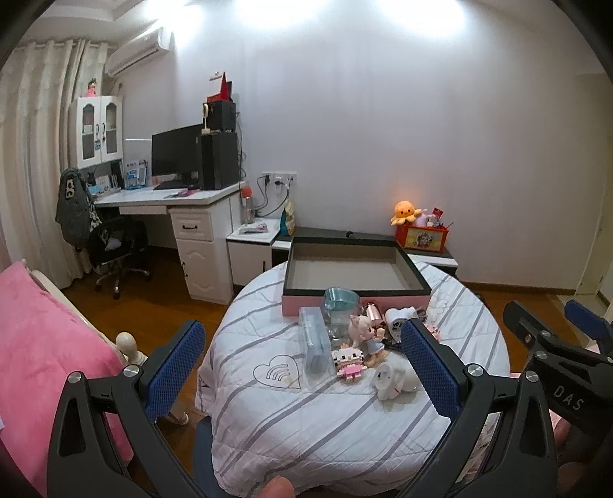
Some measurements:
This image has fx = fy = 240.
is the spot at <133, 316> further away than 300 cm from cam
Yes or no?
no
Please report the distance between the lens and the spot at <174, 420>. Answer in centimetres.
approx. 68.1 cm
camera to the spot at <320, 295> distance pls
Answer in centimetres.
approx. 39.8 cm
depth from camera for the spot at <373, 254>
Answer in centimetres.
approx. 60.8 cm
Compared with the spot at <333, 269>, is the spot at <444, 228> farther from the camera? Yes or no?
yes
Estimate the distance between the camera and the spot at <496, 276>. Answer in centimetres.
approx. 153.3 cm
